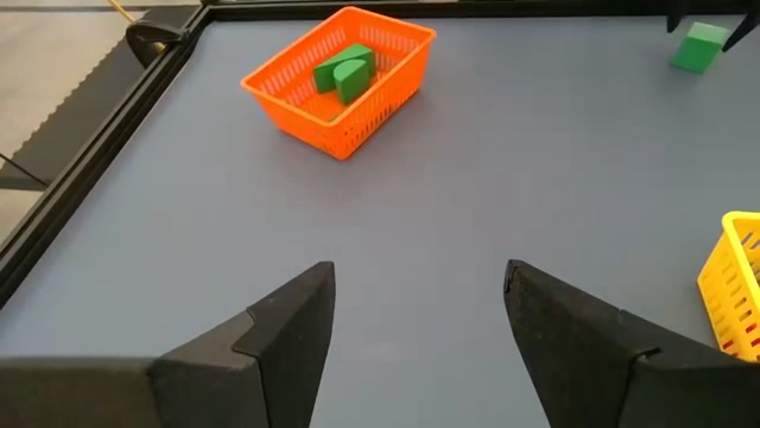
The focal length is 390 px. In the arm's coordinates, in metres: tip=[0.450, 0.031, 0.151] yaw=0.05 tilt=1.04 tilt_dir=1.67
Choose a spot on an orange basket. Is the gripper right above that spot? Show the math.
Orange basket: at (330, 125)
Where the gripper would land: (422, 413)
Error right in the image ≈ -0.060 m
Error up in the image ≈ 0.188 m
Image right, in the arm's axes = (cos(yaw), sin(yaw)) = (cos(0.05), sin(0.05)) = (0.999, 0.050)
Image up, in the arm's axes = (-sin(yaw), cos(yaw)) = (-0.050, 0.999)
Move = error right × image right + error up × image up = -0.060 × (0.999, 0.050) + 0.188 × (-0.050, 0.999) = (-0.069, 0.185) m
New position = tip + move = (0.450, 0.031) + (-0.069, 0.185) = (0.381, 0.216) m
Distance to move = √((-0.069)² + 0.185²) = 0.197 m
Lined up (within 0.02 m)? 0.197 ≥ 0.02, so no
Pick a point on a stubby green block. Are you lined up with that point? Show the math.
Stubby green block: at (703, 42)
Where the gripper would land: (422, 413)
Error right in the image ≈ 0.274 m
Error up in the image ≈ 0.290 m
Image right, in the arm's axes = (cos(yaw), sin(yaw)) = (cos(0.05), sin(0.05)) = (0.999, 0.050)
Image up, in the arm's axes = (-sin(yaw), cos(yaw)) = (-0.050, 0.999)
Move = error right × image right + error up × image up = 0.274 × (0.999, 0.050) + 0.290 × (-0.050, 0.999) = (0.259, 0.303) m
New position = tip + move = (0.450, 0.031) + (0.259, 0.303) = (0.709, 0.334) m
Distance to move = √(0.259² + 0.303²) = 0.399 m
Lined up (within 0.02 m)? 0.399 ≥ 0.02, so no
